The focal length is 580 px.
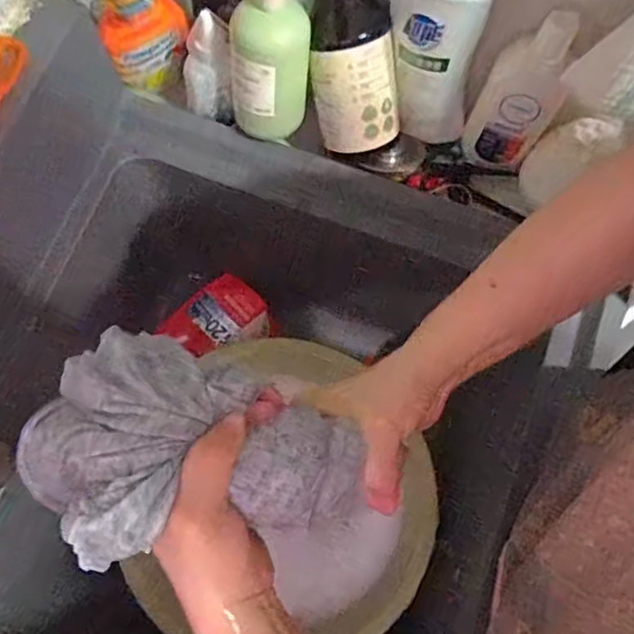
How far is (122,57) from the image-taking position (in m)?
0.614

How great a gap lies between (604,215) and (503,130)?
0.859 feet

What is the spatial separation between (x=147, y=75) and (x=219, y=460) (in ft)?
1.741

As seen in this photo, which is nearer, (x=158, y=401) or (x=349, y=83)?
(x=158, y=401)

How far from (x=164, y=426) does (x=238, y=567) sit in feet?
0.268

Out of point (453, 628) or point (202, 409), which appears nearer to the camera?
point (202, 409)

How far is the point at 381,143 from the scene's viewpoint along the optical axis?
25.19 inches

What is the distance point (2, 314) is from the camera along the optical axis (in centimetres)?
57.3

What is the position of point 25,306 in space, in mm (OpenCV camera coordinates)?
(-309, -10, 593)

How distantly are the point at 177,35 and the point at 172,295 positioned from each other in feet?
0.964

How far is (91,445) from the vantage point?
28.8 centimetres

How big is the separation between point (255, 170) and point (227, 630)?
0.480 m

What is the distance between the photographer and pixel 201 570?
27.6cm

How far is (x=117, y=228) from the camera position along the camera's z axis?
66.7 centimetres

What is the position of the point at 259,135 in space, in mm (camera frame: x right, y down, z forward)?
(-65, -197, 635)

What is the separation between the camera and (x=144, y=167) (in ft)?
2.171

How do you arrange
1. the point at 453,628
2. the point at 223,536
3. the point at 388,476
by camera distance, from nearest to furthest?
the point at 223,536
the point at 388,476
the point at 453,628

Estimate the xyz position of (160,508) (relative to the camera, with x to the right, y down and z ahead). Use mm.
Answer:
(-77, 95, 275)

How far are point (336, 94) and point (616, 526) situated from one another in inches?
18.72

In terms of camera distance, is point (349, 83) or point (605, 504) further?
point (349, 83)

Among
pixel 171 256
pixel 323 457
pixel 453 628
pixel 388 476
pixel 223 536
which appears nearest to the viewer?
pixel 223 536

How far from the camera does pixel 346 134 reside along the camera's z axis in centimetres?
63.5

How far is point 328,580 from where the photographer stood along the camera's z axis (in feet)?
2.110
